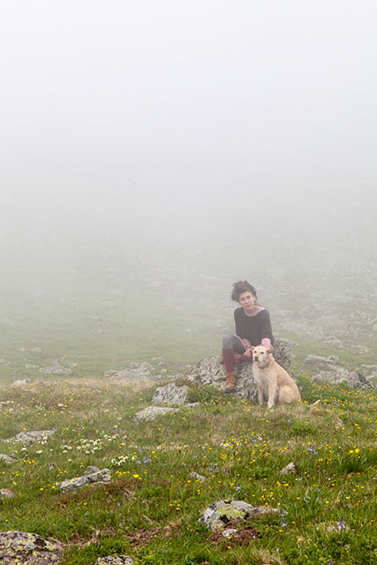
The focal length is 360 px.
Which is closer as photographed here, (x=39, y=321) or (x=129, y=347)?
(x=129, y=347)

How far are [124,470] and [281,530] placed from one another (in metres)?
4.28

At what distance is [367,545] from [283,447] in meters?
3.89

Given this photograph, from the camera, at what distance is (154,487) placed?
6.32 m

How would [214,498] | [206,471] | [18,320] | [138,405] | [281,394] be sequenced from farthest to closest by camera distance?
[18,320] > [138,405] > [281,394] > [206,471] > [214,498]

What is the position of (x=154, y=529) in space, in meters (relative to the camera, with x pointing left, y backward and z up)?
(0.48, -5.16, -3.55)

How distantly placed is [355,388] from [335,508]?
14.2m

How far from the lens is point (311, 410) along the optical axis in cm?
1119

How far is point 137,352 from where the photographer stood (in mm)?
50500

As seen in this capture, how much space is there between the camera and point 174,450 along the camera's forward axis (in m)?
8.58

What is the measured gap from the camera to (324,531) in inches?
167

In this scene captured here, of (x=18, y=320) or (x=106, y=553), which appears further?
(x=18, y=320)

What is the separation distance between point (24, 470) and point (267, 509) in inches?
238

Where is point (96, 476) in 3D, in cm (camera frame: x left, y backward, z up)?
(184, -722, -389)

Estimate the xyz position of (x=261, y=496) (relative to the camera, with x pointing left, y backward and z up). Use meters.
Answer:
(-1.14, -5.61, -3.34)

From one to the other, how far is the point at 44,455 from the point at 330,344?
50423 millimetres

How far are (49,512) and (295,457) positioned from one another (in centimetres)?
449

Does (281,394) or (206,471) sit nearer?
(206,471)

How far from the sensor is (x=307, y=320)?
6825 cm

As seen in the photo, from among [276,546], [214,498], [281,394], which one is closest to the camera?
[276,546]

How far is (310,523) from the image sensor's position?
4.52 metres

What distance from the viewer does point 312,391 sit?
1520 centimetres

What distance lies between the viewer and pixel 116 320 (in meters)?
69.1
